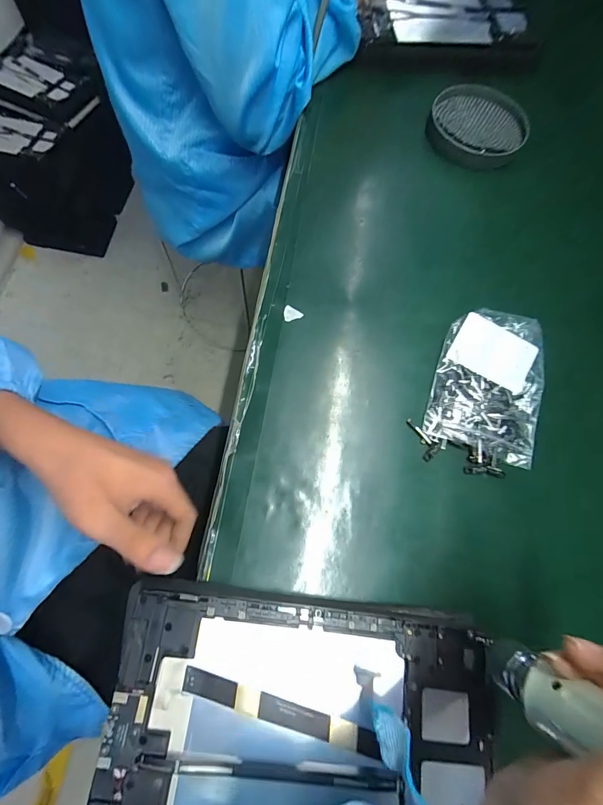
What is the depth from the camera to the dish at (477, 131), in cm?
44.6
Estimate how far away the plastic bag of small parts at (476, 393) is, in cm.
32.5
